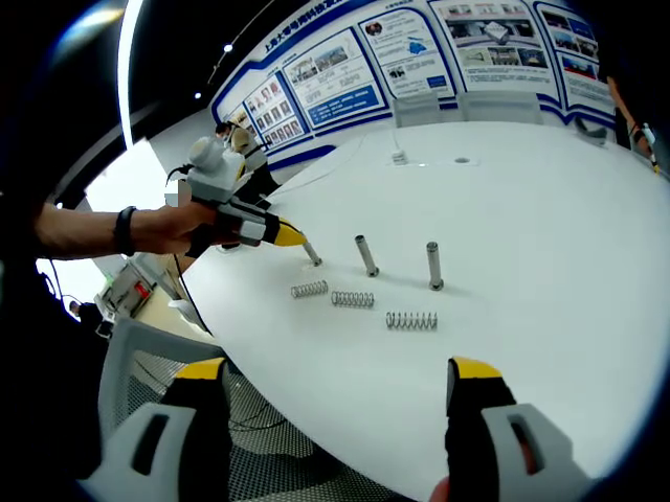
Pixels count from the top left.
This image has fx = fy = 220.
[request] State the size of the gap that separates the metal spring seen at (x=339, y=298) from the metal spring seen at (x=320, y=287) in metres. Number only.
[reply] 0.02
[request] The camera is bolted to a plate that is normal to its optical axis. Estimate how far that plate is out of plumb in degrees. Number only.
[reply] 33
